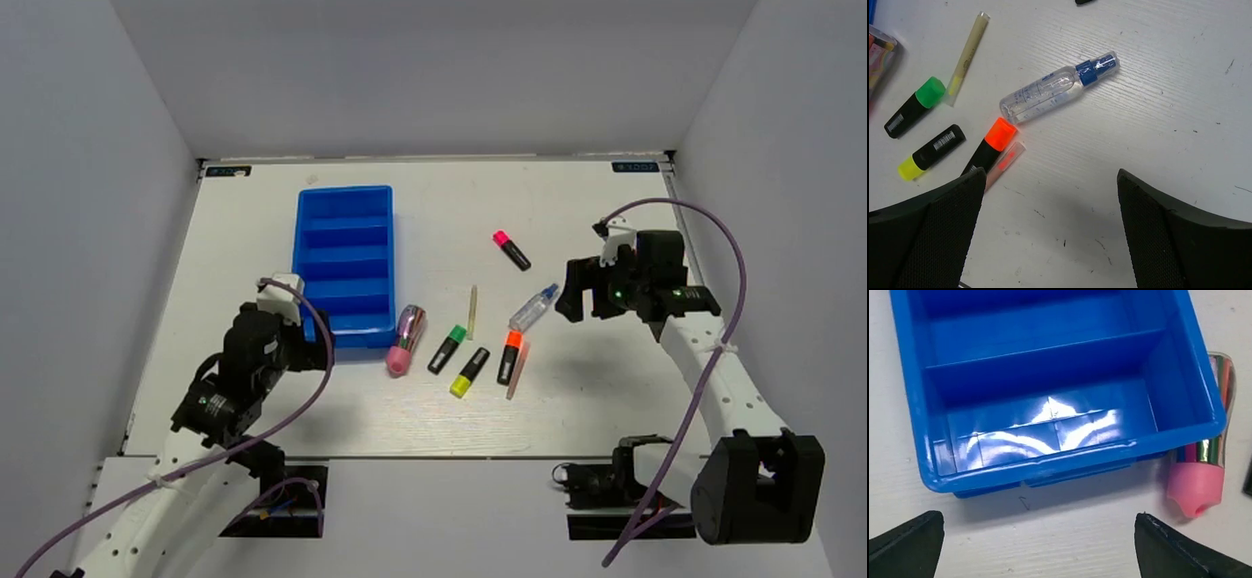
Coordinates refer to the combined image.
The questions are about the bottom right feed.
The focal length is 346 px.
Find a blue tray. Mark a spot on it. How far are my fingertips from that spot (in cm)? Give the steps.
Where the fingertips would meet: at (1037, 520), depth ≈ 14.9 cm
Blue tray: at (916, 399), depth ≈ 21.9 cm
Forward = object depth − fingertip depth = 21.9 − 14.9 = 7.0 cm
Right of the fingertips ≈ -8.0 cm
Down from the fingertips ≈ -6.9 cm
Total distance = √(forward² + right² + down²) = √(7.0² + (-8.0)² + (-6.9)²) = 12.7 cm
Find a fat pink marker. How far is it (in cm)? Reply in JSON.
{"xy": [1201, 465], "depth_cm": 26.6}
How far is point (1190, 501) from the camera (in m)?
0.266
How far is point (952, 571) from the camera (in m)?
0.278
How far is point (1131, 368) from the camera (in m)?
0.301
